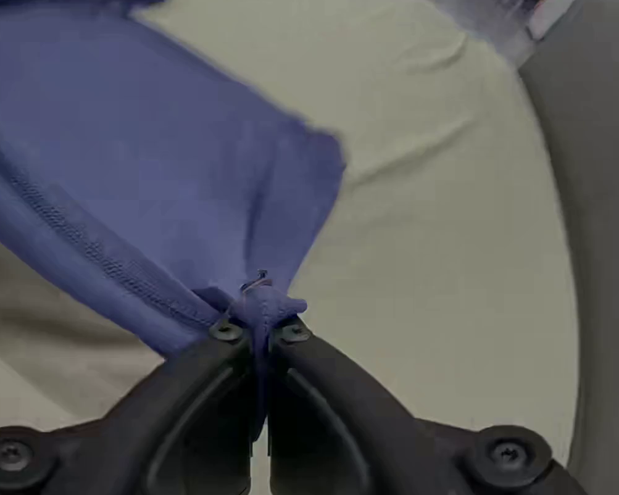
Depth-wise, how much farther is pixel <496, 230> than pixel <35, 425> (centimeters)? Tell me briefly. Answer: It's 33.8cm deeper.
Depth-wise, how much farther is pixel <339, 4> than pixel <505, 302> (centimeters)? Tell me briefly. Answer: It's 14.7cm deeper.
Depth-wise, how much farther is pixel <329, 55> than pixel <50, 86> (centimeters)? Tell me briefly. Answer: It's 25.2cm deeper.
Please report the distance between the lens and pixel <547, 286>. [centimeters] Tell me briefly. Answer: Around 54.2cm.
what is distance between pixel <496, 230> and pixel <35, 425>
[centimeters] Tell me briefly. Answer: Close to 61.3cm.
